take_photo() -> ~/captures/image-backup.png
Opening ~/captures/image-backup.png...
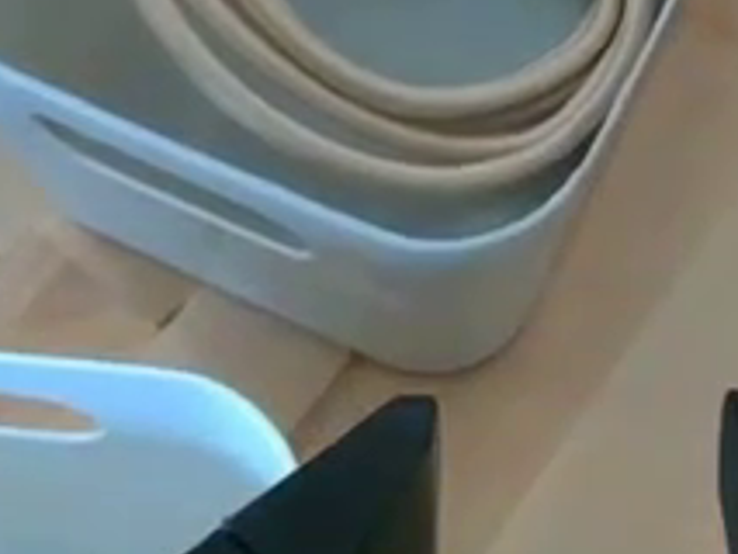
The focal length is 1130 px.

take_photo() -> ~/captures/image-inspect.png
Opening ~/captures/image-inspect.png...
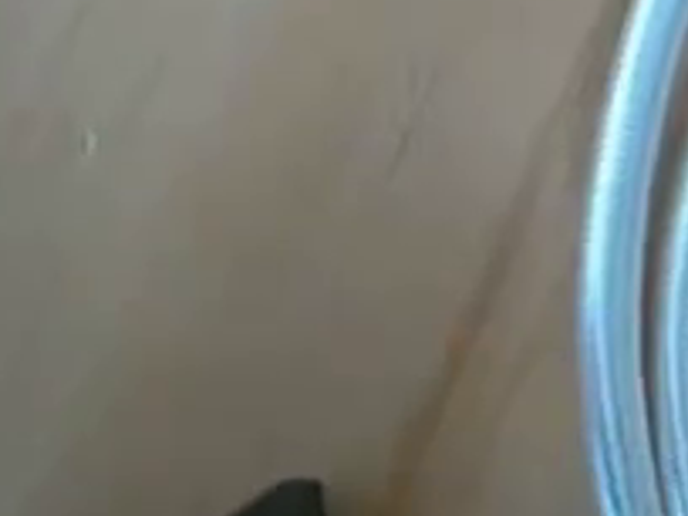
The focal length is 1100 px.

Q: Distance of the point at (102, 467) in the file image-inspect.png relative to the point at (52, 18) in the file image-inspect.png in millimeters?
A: 47
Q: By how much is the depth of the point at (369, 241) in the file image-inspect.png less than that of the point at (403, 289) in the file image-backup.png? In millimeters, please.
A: 85
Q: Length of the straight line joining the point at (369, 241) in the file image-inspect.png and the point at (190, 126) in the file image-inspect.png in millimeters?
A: 22
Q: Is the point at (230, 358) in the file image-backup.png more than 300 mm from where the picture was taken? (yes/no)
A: no
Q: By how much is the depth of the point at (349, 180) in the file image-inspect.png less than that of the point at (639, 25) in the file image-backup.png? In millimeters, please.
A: 146
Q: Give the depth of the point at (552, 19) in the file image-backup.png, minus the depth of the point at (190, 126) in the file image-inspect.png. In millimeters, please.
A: 172
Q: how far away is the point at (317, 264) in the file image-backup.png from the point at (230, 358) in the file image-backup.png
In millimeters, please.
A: 57
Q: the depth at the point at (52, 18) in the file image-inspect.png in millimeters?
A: 118
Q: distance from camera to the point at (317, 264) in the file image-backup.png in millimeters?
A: 210
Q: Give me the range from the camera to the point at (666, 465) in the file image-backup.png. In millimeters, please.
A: 241
